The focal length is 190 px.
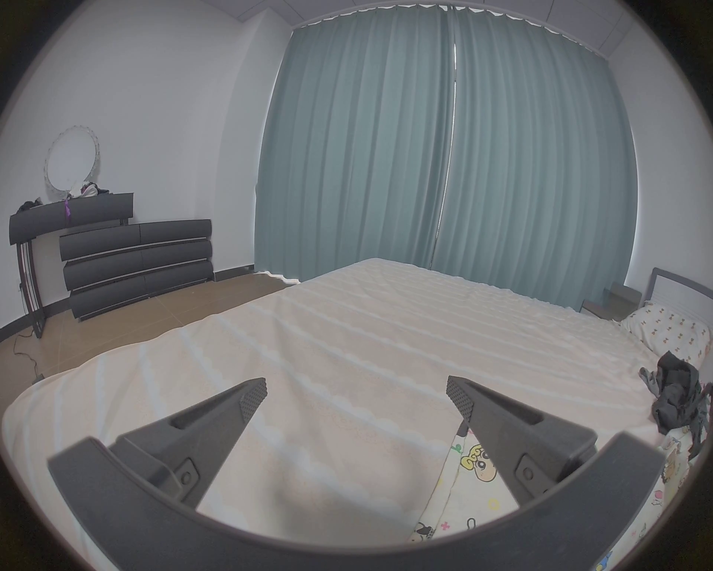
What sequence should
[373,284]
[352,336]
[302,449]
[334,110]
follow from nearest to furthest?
1. [302,449]
2. [352,336]
3. [373,284]
4. [334,110]

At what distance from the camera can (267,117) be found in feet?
4.673

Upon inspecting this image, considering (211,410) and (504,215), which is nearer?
(211,410)

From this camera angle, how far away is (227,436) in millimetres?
55

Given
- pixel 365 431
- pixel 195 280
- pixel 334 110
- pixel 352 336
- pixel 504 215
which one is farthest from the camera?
pixel 195 280

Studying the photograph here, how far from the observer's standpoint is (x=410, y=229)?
1.240 meters

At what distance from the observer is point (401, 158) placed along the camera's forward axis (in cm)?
114.7

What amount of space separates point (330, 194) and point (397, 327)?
1.332 metres

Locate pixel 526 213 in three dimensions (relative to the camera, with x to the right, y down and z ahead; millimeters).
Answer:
(1097, -457, 925)

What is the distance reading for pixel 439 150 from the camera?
103.9 cm

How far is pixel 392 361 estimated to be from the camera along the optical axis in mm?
277

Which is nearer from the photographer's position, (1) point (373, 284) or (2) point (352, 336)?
(2) point (352, 336)

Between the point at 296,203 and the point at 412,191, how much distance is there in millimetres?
962

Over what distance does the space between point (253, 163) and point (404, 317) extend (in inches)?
77.84

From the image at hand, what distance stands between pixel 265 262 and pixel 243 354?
181.8 centimetres

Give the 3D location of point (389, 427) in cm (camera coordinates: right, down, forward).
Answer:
(3.6, 14.7, 16.9)

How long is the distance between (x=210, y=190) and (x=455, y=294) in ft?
6.266

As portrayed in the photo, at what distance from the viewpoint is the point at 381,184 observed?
4.085 feet

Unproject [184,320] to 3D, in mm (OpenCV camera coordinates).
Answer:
(-1027, 213, 907)

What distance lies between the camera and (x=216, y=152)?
1.186 meters

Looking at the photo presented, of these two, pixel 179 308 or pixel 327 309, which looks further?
pixel 179 308

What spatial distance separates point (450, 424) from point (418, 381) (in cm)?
7.4

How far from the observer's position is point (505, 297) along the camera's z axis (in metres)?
0.695
